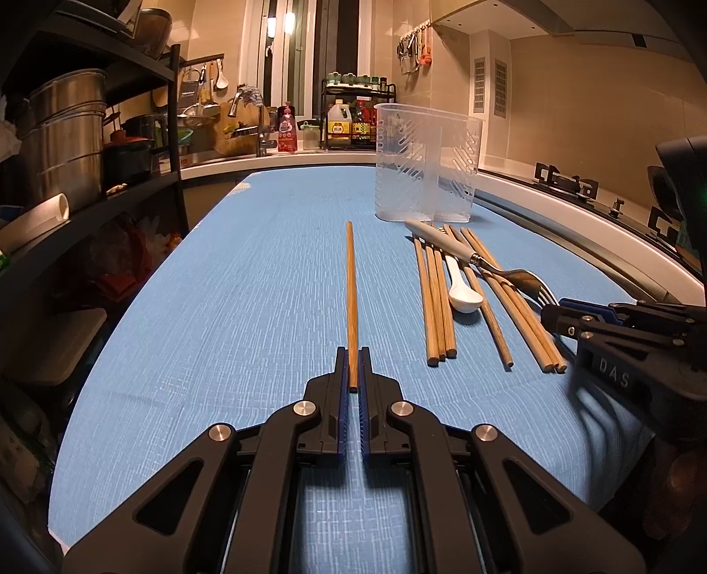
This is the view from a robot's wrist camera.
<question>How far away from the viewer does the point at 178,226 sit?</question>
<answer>849 mm.</answer>
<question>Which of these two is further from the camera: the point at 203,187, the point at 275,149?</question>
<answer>The point at 275,149.</answer>
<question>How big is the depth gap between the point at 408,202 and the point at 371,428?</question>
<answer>273 mm.</answer>
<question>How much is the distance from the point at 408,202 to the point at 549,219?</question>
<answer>278 mm.</answer>
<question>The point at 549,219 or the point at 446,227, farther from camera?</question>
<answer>The point at 549,219.</answer>
